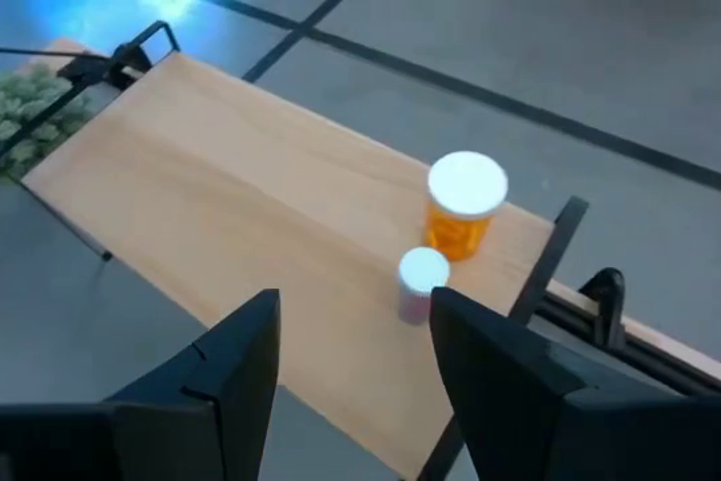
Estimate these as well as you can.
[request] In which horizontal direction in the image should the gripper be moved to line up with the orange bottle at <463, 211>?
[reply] right
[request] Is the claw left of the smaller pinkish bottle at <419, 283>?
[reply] yep
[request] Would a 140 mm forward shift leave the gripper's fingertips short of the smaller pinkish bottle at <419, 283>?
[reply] nope
